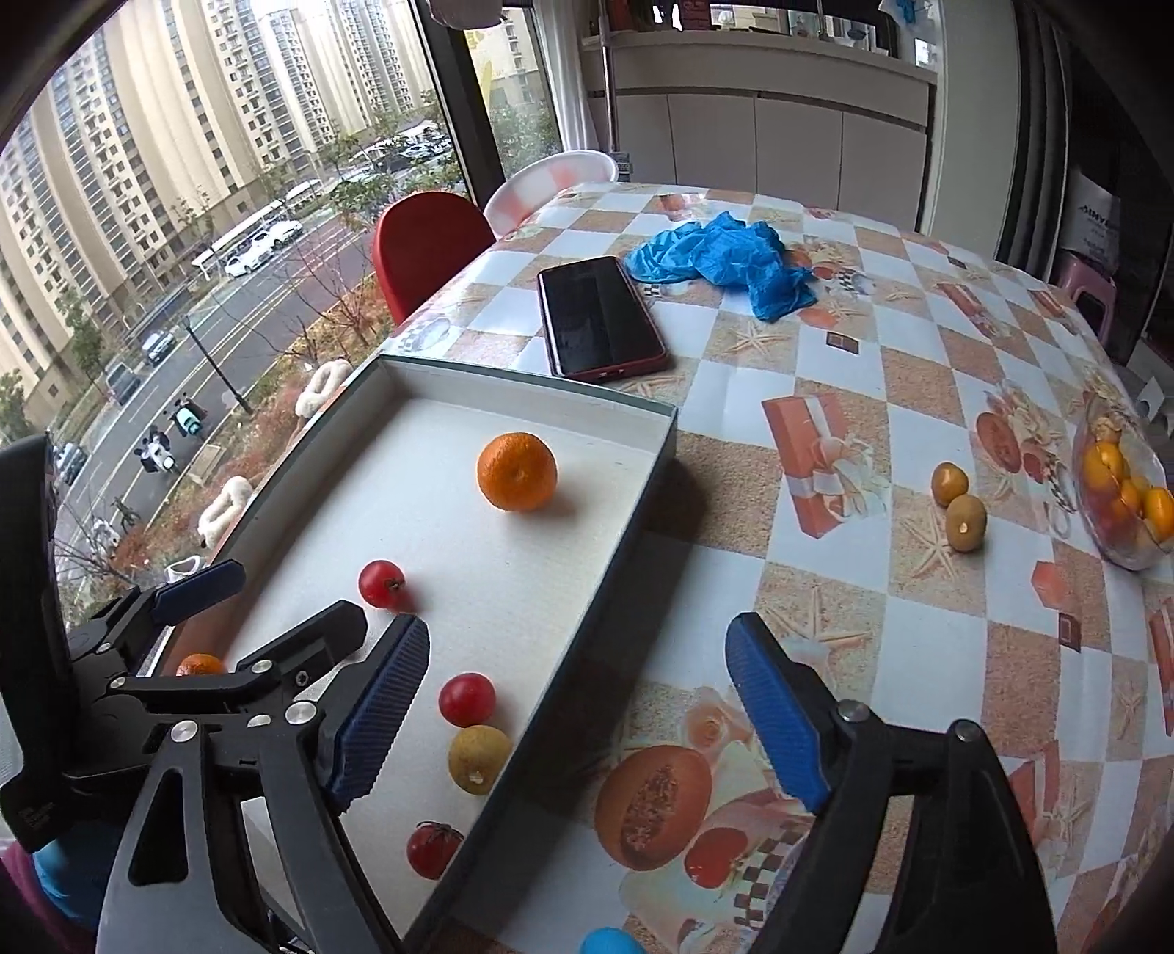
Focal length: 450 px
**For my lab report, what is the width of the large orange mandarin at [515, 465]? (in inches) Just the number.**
1.5

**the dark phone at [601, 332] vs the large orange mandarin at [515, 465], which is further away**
dark phone

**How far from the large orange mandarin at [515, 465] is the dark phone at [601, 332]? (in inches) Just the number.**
5.6

